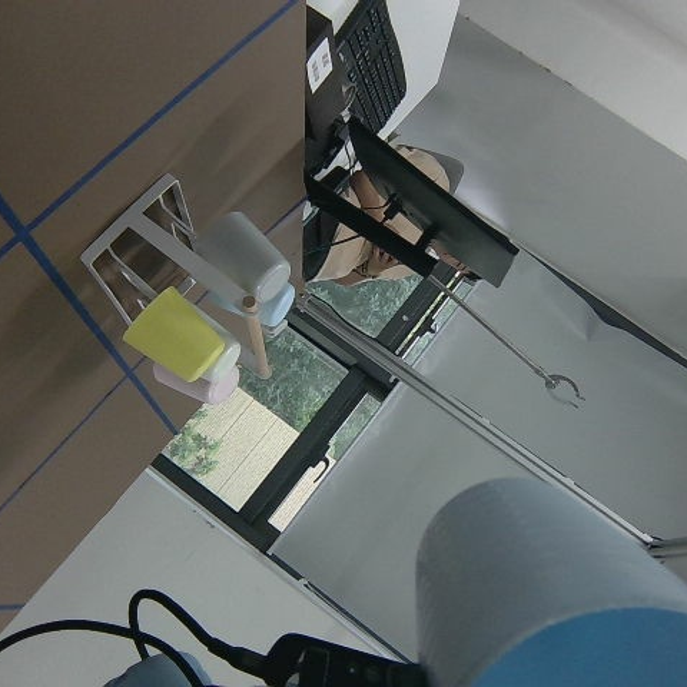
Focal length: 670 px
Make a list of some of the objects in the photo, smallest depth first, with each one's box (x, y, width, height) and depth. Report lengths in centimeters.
yellow cup: [123, 286, 102, 96]; 66.9 cm
white cup rack: [80, 175, 191, 203]; 68.7 cm
black box: [305, 7, 40, 166]; 102.9 cm
black monitor: [306, 119, 212, 167]; 107.4 cm
black keyboard: [336, 0, 70, 133]; 117.0 cm

